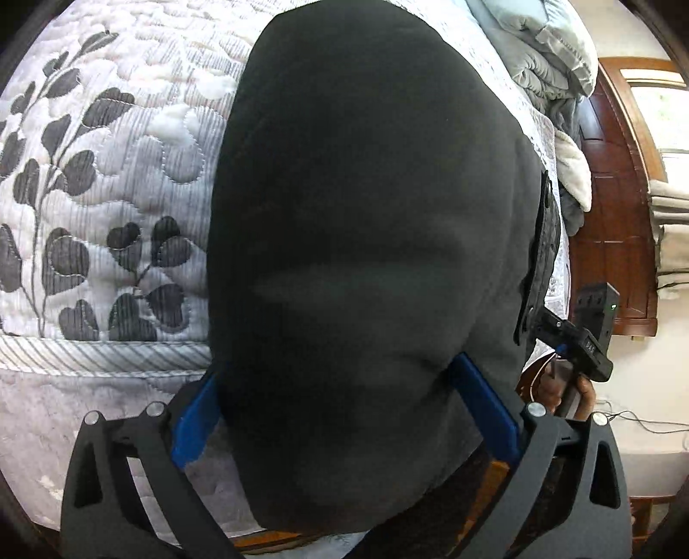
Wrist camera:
Tell me the distance from the camera to the spot at x=241, y=481. I need it in cm.
Approximately 10.3 centimeters.
Checking: how far is the spot at x=391, y=468 from my camera right now (cm)?
About 10.3 centimeters.
What is the distance between the camera and the spot at x=225, y=72 (cm)?
The spot at x=225, y=72 sits about 9.4 centimeters away.
How far away from the viewer does the spot at x=315, y=121 sit (cm)?
The camera is 7.1 centimeters from the spot at x=315, y=121.
